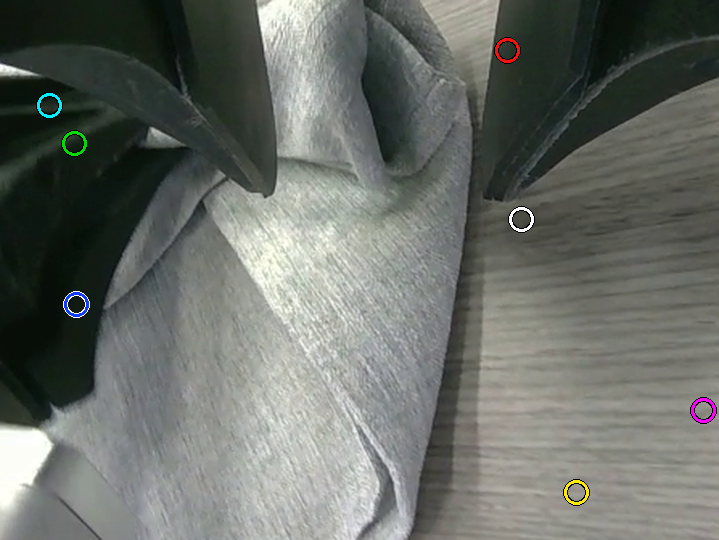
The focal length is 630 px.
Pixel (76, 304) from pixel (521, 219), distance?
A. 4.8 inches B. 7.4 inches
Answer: A. 4.8 inches
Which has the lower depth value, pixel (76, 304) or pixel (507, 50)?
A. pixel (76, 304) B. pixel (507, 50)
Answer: B. pixel (507, 50)
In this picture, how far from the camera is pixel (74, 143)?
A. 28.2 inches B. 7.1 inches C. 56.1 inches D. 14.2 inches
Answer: B. 7.1 inches
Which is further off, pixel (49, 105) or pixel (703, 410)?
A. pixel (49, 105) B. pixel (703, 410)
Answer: A. pixel (49, 105)
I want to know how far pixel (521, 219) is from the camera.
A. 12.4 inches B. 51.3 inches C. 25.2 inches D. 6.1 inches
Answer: D. 6.1 inches
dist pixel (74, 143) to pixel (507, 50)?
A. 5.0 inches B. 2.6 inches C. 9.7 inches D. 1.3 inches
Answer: A. 5.0 inches
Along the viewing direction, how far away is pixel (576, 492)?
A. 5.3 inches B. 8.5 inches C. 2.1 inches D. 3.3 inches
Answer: A. 5.3 inches
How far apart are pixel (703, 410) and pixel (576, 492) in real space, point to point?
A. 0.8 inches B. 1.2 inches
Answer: B. 1.2 inches
